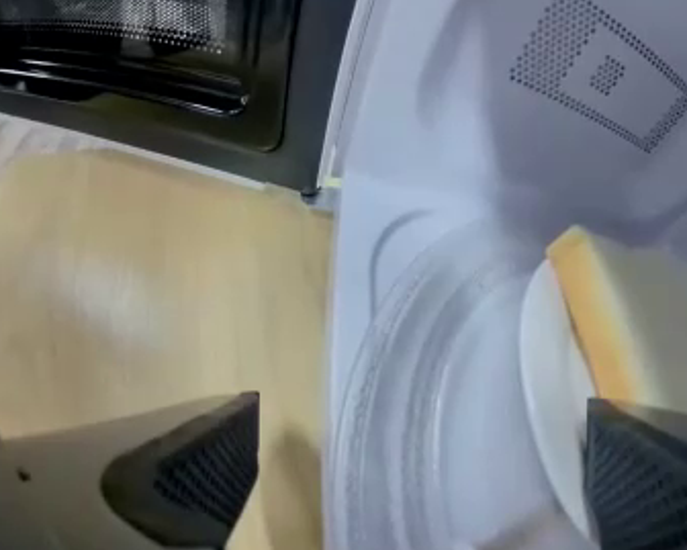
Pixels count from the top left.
* **farther one between point (154, 262) and the white plate at pixel (553, 379):** point (154, 262)
* **point (548, 360) compared to point (324, 127), nearer:** point (548, 360)
* **point (189, 72) depth:** 147 millimetres
* **range to point (422, 481):** 85 millimetres
* **point (399, 39) distance from viewpoint:** 99 millimetres
